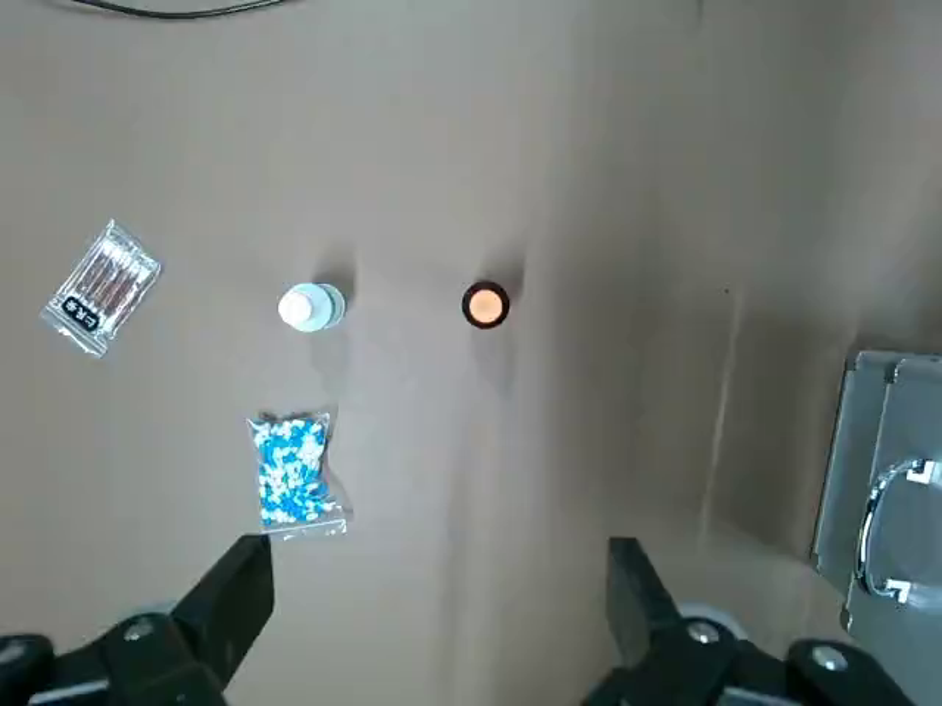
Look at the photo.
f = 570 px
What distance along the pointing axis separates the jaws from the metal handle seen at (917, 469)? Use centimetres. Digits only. 26.6
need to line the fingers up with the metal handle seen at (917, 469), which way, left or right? right
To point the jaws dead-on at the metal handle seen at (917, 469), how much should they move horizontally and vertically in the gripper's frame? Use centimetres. 33.6 to the right, 6.4 down
